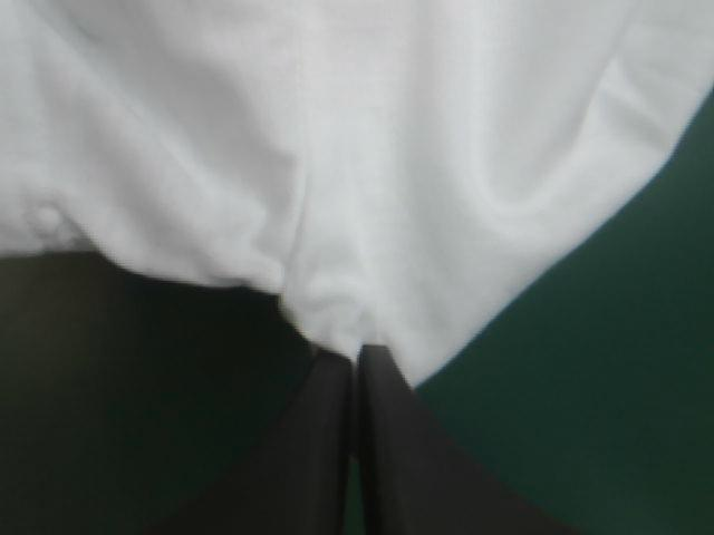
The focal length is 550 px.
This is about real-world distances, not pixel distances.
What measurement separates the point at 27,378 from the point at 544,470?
0.492 ft

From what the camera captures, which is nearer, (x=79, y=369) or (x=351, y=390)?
(x=351, y=390)

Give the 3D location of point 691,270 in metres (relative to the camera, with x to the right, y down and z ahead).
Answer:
(0.100, 0.009, 0.164)

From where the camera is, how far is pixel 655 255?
0.531 ft

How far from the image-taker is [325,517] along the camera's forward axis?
61 mm

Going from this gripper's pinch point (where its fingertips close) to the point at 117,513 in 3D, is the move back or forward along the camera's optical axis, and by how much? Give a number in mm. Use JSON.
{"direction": "forward", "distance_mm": 36}

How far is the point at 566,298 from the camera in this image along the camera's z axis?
0.161 meters

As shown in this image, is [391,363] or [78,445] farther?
[78,445]

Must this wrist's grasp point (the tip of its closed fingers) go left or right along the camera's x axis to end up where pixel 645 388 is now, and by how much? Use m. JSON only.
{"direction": "right", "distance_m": 0.088}

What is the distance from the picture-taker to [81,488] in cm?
15.3

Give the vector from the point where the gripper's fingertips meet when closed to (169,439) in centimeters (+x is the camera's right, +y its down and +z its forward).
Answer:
(-5.2, 2.4, 3.4)

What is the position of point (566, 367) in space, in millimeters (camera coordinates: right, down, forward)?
(64, 38, 165)

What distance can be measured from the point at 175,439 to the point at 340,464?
88 millimetres

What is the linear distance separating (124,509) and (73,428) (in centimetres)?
2.8

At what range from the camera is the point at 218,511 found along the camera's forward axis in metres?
0.062

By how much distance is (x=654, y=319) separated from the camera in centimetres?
16.6

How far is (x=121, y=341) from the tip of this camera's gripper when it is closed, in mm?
68

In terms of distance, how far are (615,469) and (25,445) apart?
17.2cm

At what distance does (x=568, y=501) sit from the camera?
173 millimetres

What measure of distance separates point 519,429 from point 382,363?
8.3 cm

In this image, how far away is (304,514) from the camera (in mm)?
62

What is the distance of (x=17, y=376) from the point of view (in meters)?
0.145

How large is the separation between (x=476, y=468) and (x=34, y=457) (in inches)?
5.13

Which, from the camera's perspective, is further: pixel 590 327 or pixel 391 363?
pixel 590 327

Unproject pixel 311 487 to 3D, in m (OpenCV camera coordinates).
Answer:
(-0.005, 0.030, 0.068)
